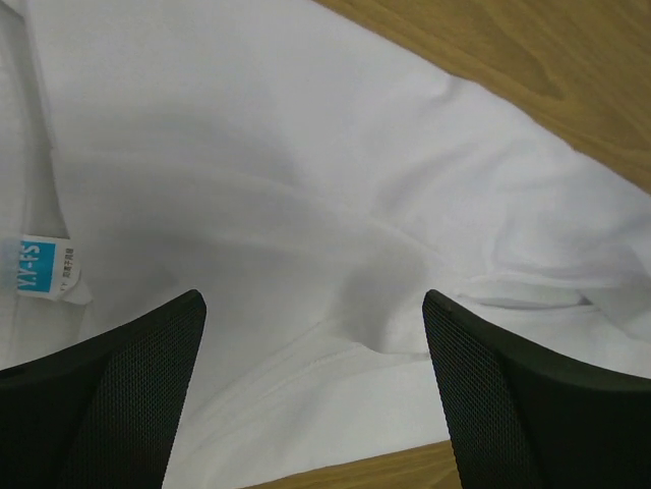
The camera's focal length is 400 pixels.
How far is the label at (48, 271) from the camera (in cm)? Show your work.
Real size: about 2.3 cm
Edges: (45, 298), (52, 238)
Apparent size = sqrt((52 - 45)^2 + (298 - 238)^2) = 60 px
Distance from the camera = focal length * real size / apparent size = 400 * 2.3 / 60 = 15.3 cm
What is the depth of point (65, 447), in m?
0.07
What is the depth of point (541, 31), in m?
0.23
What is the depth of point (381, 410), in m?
0.26
